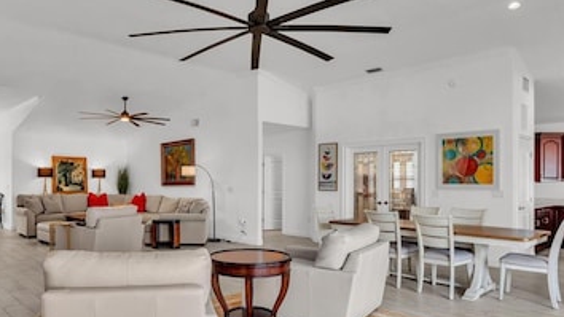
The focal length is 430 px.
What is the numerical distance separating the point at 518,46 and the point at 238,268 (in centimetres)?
521

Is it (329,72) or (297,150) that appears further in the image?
(297,150)

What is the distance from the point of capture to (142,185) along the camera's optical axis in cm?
1112

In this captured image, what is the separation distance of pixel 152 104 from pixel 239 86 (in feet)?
8.08

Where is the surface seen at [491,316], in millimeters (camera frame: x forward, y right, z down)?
(4113, 1879, 1450)

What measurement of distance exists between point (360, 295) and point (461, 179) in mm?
3762

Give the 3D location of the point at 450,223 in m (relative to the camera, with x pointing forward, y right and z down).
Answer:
(4.64, 1.70, 0.69)

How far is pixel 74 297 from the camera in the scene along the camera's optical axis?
2.06 m

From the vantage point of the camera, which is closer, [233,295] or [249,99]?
[233,295]

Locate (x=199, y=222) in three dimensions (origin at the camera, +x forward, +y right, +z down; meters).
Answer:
(8.03, -1.60, 1.22)

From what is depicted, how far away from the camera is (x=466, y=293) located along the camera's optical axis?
4.68 m

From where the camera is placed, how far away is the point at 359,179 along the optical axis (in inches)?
314

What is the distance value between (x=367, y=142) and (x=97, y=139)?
7.50 m

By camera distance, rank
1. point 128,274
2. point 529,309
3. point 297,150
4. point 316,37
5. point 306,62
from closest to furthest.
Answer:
point 128,274 < point 529,309 < point 316,37 < point 306,62 < point 297,150

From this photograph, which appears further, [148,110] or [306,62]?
[148,110]

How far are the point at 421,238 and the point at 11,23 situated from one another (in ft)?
18.3

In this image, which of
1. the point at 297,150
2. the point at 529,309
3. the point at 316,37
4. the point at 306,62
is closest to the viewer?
the point at 529,309

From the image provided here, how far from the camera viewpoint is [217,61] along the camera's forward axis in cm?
715

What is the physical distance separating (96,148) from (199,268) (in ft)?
34.1

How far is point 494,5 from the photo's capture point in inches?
200

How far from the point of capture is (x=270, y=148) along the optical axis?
975 cm

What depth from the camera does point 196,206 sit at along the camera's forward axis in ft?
27.3

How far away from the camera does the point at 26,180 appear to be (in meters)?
10.3
